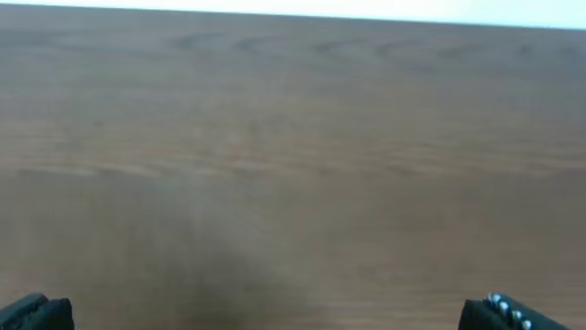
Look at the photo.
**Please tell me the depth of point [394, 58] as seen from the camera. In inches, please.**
25.2 in

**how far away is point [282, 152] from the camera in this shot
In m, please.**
0.473 m

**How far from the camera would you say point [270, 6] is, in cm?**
68.4 cm

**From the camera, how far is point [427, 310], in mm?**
366 mm

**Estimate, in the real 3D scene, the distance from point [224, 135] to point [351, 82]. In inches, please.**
7.9 in

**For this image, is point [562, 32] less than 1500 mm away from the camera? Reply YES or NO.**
YES

